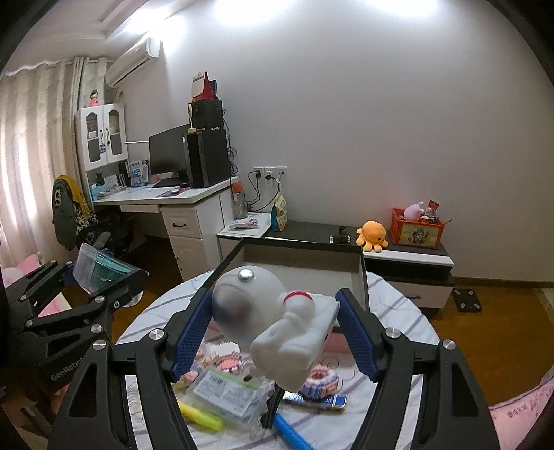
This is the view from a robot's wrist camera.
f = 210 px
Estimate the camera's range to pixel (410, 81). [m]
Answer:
About 0.837m from the camera.
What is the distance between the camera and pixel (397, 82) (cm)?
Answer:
The depth is 87.5cm.
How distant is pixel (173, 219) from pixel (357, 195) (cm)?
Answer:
Close to 116.5cm.
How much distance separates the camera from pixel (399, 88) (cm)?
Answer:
89.0cm, roughly.
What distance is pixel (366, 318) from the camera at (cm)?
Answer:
The depth is 8.1cm.
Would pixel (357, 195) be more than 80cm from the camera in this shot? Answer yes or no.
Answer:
Yes
